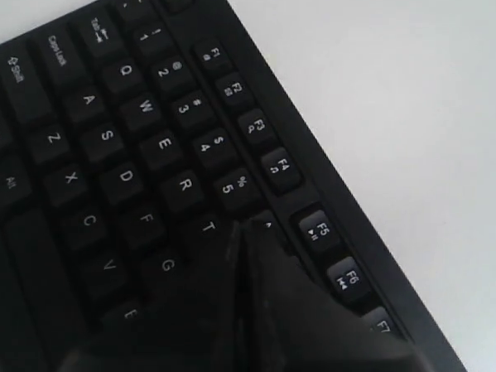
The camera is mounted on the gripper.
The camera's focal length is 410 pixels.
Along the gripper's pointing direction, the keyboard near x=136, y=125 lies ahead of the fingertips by 6 cm.
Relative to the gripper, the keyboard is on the left.
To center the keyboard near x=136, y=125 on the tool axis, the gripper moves 4 cm to the left and 3 cm up.
